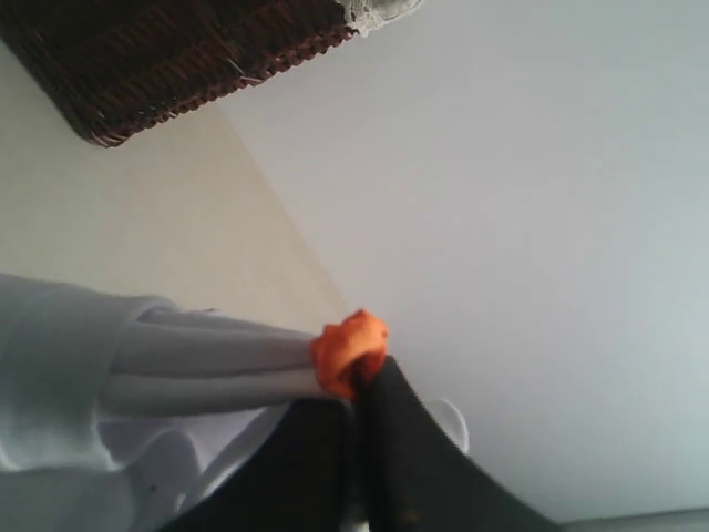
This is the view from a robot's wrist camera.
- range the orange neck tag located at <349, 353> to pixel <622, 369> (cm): 88.7
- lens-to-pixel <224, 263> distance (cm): 70.2
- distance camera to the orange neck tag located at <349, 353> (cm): 10.2
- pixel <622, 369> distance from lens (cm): 86.3
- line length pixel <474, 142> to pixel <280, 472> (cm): 67.4
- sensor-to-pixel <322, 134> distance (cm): 76.4
